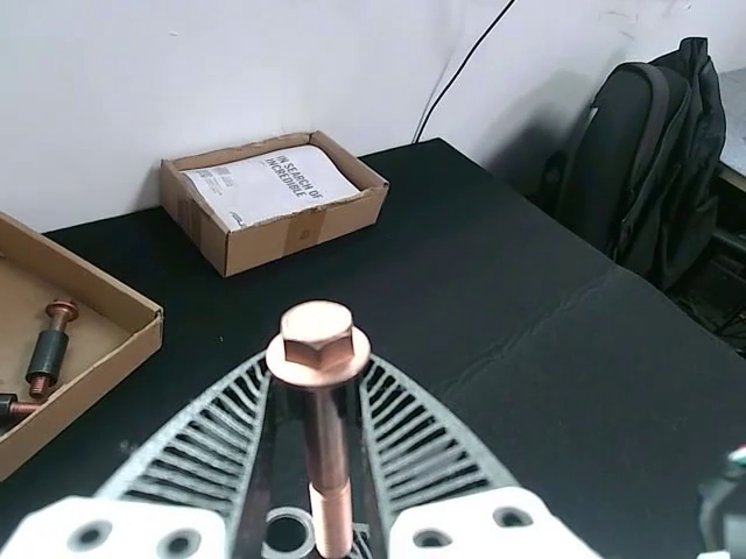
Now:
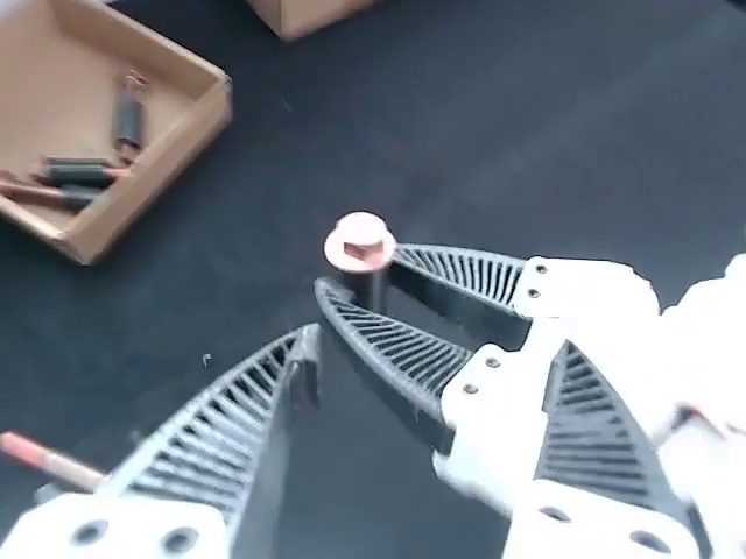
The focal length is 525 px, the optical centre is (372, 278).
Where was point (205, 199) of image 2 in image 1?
[120, 438]
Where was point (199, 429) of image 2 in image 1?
on the gripper
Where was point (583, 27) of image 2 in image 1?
[495, 277]
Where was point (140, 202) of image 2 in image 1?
[44, 442]
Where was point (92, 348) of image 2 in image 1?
out of view
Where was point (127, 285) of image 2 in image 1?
hidden
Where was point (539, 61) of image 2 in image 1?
[460, 305]
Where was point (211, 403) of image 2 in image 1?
on the gripper
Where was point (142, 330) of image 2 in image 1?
out of view
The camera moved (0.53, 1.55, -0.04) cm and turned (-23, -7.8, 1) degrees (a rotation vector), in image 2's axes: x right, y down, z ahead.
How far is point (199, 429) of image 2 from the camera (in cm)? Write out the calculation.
Same point in image 1: it moves with the camera, so can't triangulate
Estimated depth ≈ 9.3 cm
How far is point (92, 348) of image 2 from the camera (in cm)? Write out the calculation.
Same point in image 1: out of view, so can't triangulate
Estimated depth ≈ 31.6 cm
